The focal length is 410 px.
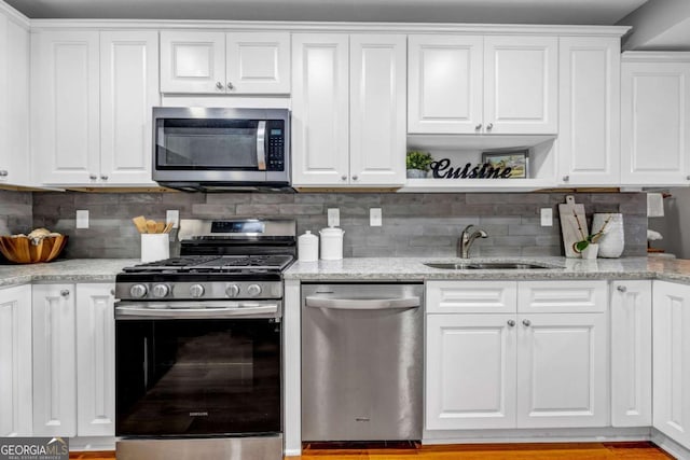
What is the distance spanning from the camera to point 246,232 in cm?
263

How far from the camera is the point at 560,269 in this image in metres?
2.12

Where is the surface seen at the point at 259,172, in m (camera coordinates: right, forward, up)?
(-0.47, 2.25, 0.31)

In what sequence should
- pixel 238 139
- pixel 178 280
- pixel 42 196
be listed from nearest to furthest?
pixel 178 280
pixel 238 139
pixel 42 196

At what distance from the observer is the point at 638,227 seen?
2801 millimetres

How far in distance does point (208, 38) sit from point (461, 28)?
1444 millimetres

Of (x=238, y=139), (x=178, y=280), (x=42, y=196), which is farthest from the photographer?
(x=42, y=196)

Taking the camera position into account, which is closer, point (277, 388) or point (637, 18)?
point (277, 388)

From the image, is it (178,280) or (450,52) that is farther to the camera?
(450,52)

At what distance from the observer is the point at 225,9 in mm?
2426

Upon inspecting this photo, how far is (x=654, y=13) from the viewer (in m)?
2.33

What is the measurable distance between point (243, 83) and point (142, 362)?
155 cm

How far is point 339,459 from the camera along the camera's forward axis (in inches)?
79.0

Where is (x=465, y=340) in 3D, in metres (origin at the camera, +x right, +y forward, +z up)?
(0.60, 2.05, -0.56)

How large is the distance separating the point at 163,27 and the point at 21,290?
1.56 metres

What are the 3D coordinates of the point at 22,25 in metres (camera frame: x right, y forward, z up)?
(-1.77, 2.23, 1.12)

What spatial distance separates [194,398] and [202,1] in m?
2.16

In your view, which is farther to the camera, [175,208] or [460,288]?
[175,208]

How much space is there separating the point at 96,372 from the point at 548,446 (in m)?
2.32

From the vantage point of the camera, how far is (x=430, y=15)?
2525mm

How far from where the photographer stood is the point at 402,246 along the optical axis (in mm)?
2723

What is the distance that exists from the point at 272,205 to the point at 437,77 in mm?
1282

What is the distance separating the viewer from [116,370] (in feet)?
6.24
